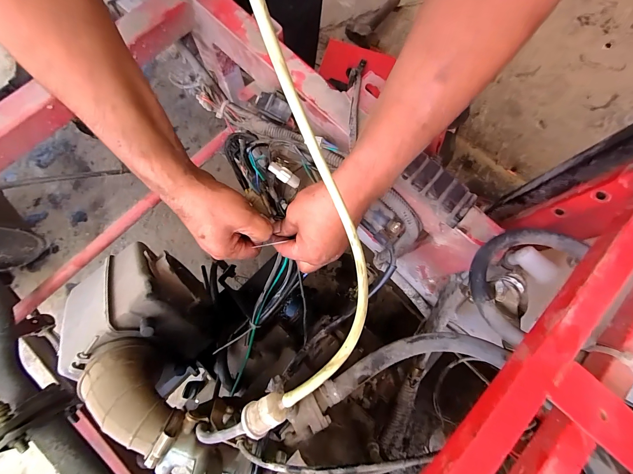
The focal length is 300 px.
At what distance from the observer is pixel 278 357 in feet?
1.361

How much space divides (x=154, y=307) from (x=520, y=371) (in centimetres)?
34.6

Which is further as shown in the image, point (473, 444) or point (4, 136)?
point (4, 136)

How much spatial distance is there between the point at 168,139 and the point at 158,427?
0.888 ft

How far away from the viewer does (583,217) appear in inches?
12.74

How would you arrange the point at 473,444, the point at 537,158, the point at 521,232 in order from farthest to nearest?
the point at 537,158 > the point at 521,232 > the point at 473,444

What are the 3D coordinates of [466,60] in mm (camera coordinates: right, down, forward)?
(111, -131, 222)

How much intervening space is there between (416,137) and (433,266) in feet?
0.901

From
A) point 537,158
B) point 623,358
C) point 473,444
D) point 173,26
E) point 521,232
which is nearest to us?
point 473,444

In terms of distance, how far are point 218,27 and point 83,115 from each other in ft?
0.811

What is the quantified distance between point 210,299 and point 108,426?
0.225 metres

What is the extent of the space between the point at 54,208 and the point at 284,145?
92.9 centimetres

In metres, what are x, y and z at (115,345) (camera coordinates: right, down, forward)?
(-0.212, 0.115, 0.317)

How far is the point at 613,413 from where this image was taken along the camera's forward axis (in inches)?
7.21

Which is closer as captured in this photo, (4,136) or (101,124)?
(101,124)

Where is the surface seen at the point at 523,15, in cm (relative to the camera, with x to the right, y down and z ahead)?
(13.9, -14.9, 20.2)

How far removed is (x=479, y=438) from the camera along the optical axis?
17.8 centimetres

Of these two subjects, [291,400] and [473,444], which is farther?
[291,400]

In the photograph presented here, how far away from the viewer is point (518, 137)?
97.0 cm

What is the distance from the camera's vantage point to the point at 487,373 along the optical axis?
2.368ft

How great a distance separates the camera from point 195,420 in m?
0.288

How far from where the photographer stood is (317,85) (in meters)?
0.381

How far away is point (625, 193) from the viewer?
0.891 ft
